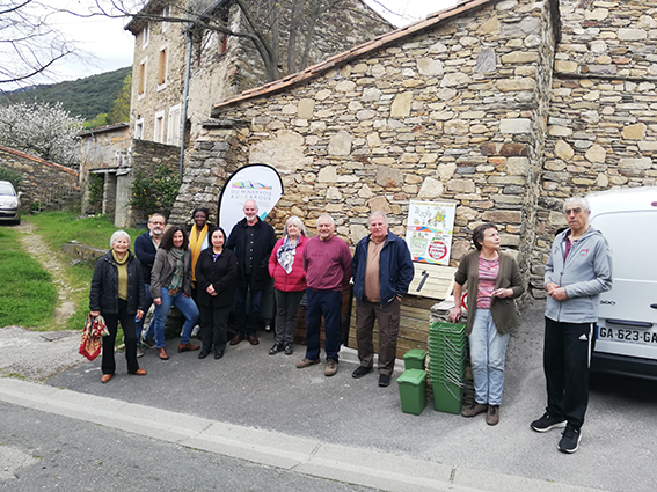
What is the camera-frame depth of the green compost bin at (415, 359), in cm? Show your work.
Edges: (403, 357), (426, 357)
True size across the line of sight ≈ 22.7 cm
Size in the image = 426 − 403 = 23 px
Focal length ≈ 480 px
Depth = focal length × true size / size in the image = 480 × 22.7 / 23 = 473.7 cm
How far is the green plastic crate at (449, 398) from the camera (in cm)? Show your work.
Edges: (448, 382), (448, 413)
True size across the line of sight ≈ 27.7 cm
Size in the image = 413 − 382 = 31 px
Depth = focal length × true size / size in the image = 480 × 27.7 / 31 = 428.9 cm
